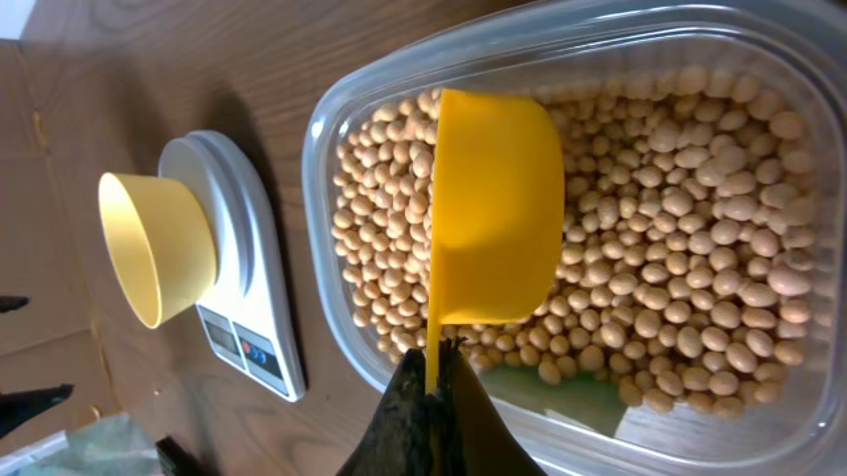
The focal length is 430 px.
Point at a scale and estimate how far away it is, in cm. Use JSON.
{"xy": [242, 308], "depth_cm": 35.1}
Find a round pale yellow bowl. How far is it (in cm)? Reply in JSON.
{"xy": [156, 233], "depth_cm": 28.1}
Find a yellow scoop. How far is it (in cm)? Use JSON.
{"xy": [498, 206], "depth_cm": 9.6}
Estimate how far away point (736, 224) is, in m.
0.108
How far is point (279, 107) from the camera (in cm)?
29.2
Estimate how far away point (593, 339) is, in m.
0.133
